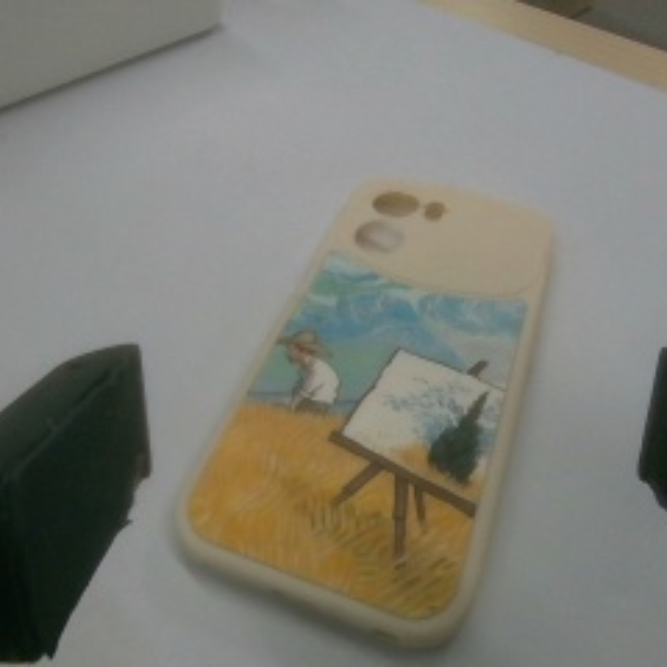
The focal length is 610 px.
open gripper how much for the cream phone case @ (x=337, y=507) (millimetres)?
around 78 millimetres
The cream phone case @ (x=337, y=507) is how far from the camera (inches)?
around 6.1 inches
